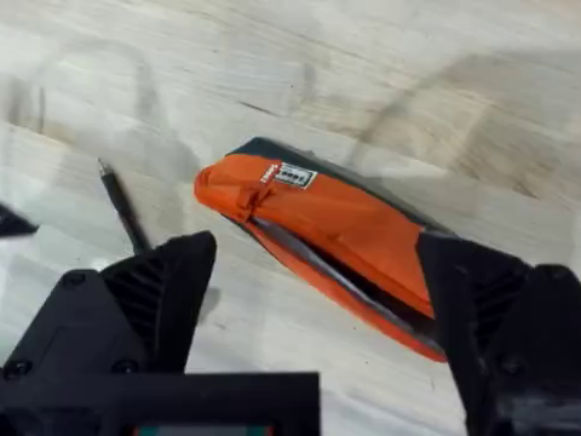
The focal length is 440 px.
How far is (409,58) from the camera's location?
33.1 centimetres

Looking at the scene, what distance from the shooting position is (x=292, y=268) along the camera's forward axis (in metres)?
0.328

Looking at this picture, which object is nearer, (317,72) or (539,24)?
(539,24)

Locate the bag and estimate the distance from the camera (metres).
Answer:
(320, 224), 0.287 metres

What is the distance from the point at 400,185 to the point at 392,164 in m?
0.019

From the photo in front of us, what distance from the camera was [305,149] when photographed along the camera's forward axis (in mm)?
371

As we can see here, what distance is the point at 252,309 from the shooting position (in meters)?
0.421

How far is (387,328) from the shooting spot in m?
0.305

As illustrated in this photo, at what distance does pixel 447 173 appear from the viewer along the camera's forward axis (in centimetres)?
34.1

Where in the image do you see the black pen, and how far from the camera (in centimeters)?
[124,212], 43.2 centimeters

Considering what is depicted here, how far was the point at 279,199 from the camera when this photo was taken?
11.80 inches

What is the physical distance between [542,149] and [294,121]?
192 millimetres

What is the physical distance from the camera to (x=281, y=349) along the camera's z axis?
42.1 centimetres

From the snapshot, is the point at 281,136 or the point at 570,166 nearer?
the point at 570,166

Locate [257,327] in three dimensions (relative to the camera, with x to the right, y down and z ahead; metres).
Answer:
(-0.031, 0.104, 0.423)

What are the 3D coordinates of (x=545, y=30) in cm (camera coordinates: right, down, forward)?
(17.9, -13.2, 30.0)

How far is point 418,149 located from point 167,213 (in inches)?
9.31

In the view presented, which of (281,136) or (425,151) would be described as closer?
(425,151)

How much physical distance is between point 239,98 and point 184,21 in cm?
8.0
